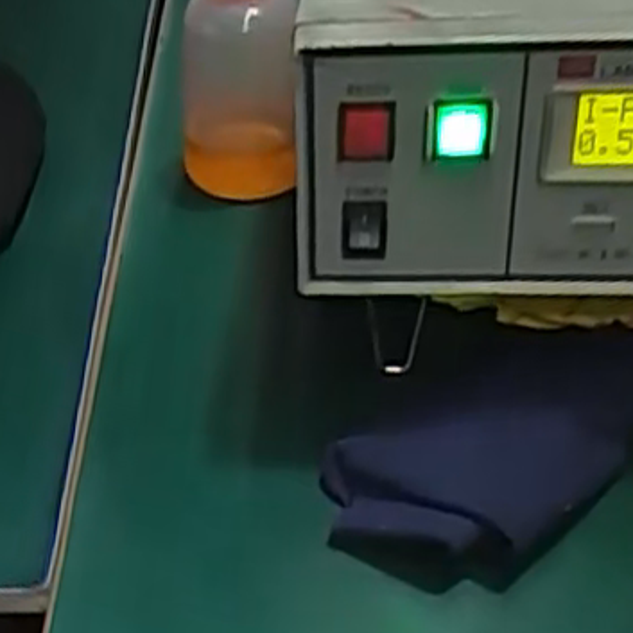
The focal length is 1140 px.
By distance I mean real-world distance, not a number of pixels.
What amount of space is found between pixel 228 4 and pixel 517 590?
316 millimetres

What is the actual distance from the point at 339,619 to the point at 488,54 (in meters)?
0.19

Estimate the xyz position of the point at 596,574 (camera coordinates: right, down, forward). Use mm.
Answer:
(97, 89, 396)

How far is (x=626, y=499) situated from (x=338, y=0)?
7.98 inches

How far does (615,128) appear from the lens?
385 millimetres

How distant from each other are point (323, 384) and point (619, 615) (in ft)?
1.13

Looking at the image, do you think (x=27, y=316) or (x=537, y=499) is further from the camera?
(x=27, y=316)

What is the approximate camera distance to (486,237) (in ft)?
1.30

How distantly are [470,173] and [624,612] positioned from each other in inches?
6.11

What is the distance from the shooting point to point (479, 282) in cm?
40.8

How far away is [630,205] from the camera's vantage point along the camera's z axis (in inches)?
15.53

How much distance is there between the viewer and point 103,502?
17.95 inches

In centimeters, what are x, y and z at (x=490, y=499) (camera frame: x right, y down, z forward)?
(5.9, 6.2, 39.0)

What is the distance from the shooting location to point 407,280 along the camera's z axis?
0.41 metres

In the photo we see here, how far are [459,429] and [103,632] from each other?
153 millimetres

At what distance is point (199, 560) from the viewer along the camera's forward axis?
0.42 metres

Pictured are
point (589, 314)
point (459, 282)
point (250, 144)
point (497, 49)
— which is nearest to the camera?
point (497, 49)

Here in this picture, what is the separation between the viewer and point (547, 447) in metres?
0.41

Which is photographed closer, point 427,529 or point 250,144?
point 427,529

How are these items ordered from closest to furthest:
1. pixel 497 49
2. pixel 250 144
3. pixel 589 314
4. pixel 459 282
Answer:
pixel 497 49, pixel 459 282, pixel 589 314, pixel 250 144

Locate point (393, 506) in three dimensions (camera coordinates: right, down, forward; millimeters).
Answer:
(28, 68, 407)

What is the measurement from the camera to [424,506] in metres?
0.40
